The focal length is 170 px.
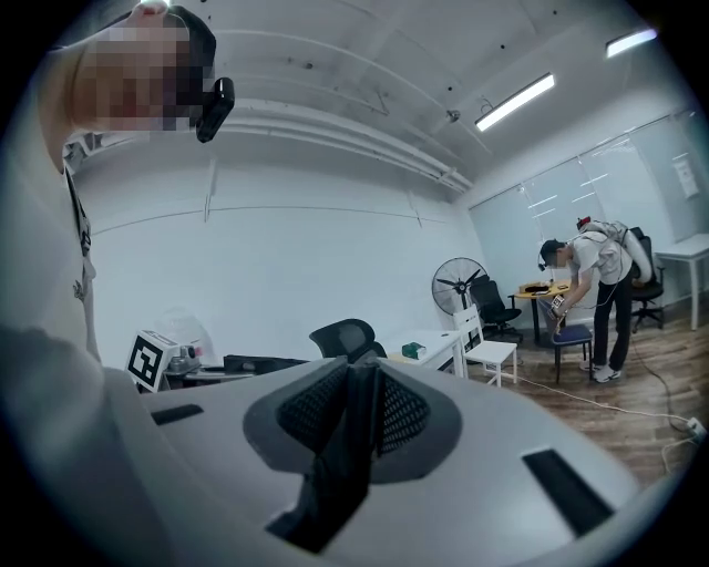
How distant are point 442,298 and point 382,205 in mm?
1522

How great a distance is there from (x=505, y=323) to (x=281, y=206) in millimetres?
3644

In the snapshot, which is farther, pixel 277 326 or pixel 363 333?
pixel 277 326

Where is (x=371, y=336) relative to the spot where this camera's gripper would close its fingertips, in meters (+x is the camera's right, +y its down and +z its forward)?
(0.079, 0.227, 0.675)

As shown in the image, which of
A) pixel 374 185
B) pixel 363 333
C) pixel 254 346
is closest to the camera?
pixel 363 333

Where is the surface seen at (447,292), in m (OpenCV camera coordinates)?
(1.318, 0.215, 2.267)

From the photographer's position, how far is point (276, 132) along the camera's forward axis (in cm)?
113.8

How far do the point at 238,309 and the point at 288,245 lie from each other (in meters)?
0.670

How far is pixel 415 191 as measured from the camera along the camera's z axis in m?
2.572

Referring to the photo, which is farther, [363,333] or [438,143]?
[438,143]

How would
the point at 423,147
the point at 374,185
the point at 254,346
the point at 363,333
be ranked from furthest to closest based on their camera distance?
the point at 423,147, the point at 374,185, the point at 254,346, the point at 363,333

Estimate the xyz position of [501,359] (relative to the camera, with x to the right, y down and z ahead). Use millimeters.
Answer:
(1264, 711, 1108)

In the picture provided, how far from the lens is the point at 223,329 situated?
1018 millimetres

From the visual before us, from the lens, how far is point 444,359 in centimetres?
206.7

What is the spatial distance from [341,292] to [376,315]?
0.431m

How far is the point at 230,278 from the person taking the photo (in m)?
1.117

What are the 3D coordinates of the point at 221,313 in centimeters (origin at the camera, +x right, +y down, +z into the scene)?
(-101.1, 26.7, 103.3)

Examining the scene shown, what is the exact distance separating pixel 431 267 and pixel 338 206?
1.519m

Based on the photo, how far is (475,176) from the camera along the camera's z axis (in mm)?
2542

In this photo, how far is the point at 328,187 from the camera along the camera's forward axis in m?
1.733

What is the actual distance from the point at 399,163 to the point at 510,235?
2291 mm

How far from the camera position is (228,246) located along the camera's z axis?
114.7cm

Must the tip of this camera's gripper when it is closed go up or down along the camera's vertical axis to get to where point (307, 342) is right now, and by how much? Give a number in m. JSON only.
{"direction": "down", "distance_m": 0.479}

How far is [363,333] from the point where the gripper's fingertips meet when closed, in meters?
0.703

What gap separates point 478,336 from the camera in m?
2.505

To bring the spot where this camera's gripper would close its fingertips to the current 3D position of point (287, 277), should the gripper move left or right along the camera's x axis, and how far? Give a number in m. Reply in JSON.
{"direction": "left", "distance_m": 0.571}

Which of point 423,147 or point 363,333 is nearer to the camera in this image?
point 363,333
